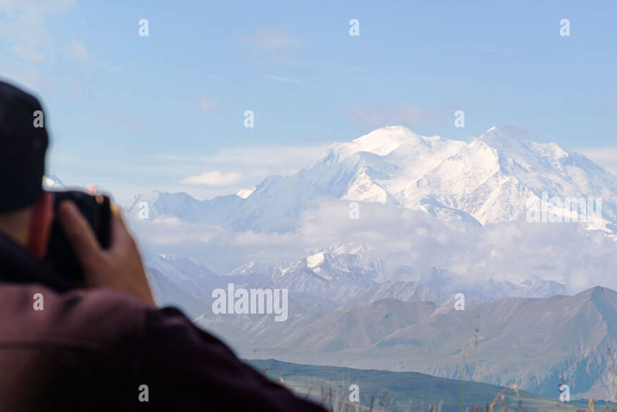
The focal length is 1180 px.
Operator: Camera distance of the black camera @ (x=62, y=242), in m?
Robot: 1.26m
Operator: what is distance of point (x=239, y=394) to the camera
Use m.
Robot: 1.13m
Operator: Estimate the camera's range to point (x=121, y=251). Use m.
Robot: 1.27m
Operator: How far are point (x=239, y=394) and the black camera @ (x=62, y=242) from each other, in m?
Robot: 0.28m
Operator: Give the depth of point (x=148, y=351) relative to the camera. Use m.
Robot: 1.11m
Operator: Along the viewing direction, how far away is point (x=0, y=216), in m?
Robot: 1.21m
